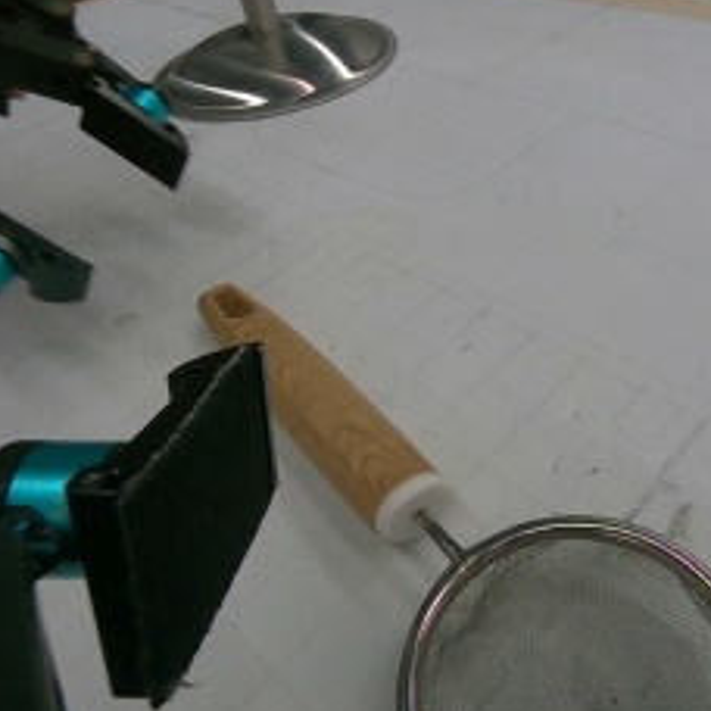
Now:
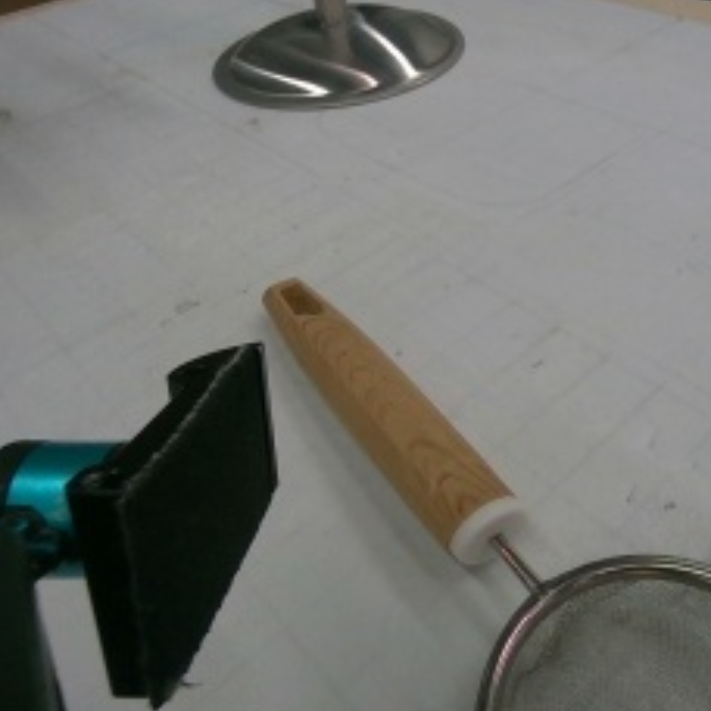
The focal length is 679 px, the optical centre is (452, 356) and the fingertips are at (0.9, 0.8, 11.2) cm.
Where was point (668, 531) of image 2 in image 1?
[591, 495]
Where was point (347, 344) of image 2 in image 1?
[277, 342]
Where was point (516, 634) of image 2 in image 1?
[438, 601]
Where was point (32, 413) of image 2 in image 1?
out of view
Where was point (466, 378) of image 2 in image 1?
[396, 366]
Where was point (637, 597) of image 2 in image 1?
[557, 557]
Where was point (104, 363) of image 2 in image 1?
[45, 379]
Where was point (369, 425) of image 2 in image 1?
[296, 416]
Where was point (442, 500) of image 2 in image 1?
[364, 480]
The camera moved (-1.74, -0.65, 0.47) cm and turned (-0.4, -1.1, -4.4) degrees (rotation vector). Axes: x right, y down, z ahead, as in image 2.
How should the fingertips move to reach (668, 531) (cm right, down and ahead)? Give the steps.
Match in image 1: (591, 495)
Lens distortion: small
Without the rotation = (591, 495) rotated by (0.4, 1.1, 4.4) degrees = (593, 501)
Disparity in x = 593 - 668 = -75 px
Pixels from centre = 593 - 452 = 141 px
Depth = (focal length * move right - pixels from centre * move ahead) / disparity = (679 * (-1.74) - 141 * 0.47) / (-75) = (-1181.46 - 66.27) / (-75) = -1247.73 / (-75) = 16.6 cm
Right of the camera = (x - centre x) * depth / focal length = (668 - 452) * 16.6 / 679 = 5.3 cm
Down from the camera = (y - centre y) * depth / focal length = (531 - 356) * 16.6 / 679 = 4.3 cm
From the fingertips = (right, down, depth) - fingertips = (5.3, 4.3, 16.6) - (0.9, 0.8, 11.2) = (4.4, 3.5, 5.4) cm
Between the fingers? no
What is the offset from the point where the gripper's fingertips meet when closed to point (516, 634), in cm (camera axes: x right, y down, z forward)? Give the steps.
Match in image 1: (438, 601)
Lens distortion: small
Without the rotation = (438, 601) rotated by (0.4, 1.1, 4.4) degrees = (433, 594)
Disparity in x = 433 - 516 = -83 px
Pixels from centre = 433 - 452 = -19 px
Depth = (focal length * move right - pixels from centre * move ahead) / disparity = (679 * (-1.74) - (-19) * 0.47) / (-83) = (-1181.46 - (-8.93)) / (-83) = -1172.53 / (-83) = 14.1 cm
Right of the camera = (x - centre x) * depth / focal length = (516 - 452) * 14.1 / 679 = 1.3 cm
Down from the camera = (y - centre y) * depth / focal length = (634 - 356) * 14.1 / 679 = 5.8 cm
From the fingertips = (right, down, depth) - fingertips = (1.3, 5.8, 14.1) - (0.9, 0.8, 11.2) = (0.4, 5.0, 2.9) cm
Between the fingers? no
